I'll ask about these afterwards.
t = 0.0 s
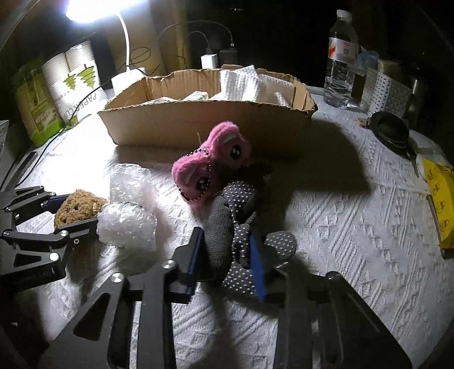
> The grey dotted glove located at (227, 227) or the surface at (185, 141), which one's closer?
the grey dotted glove located at (227, 227)
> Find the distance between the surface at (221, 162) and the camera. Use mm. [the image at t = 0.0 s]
132 mm
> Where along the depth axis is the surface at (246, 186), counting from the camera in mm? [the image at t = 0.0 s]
123 mm
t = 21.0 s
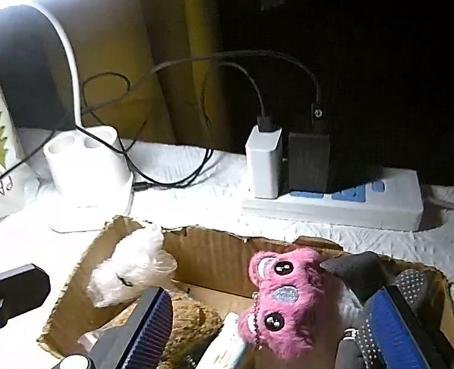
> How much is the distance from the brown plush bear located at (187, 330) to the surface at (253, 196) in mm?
176 mm
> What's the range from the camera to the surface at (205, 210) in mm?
395 mm
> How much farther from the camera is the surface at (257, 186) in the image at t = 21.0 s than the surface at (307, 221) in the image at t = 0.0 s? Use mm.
221 mm
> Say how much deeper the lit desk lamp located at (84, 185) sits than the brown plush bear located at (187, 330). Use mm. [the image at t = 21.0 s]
187 mm
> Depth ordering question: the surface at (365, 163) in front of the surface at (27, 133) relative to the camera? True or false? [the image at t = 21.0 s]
true
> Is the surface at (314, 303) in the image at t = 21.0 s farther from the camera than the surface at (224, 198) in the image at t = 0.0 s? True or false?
true
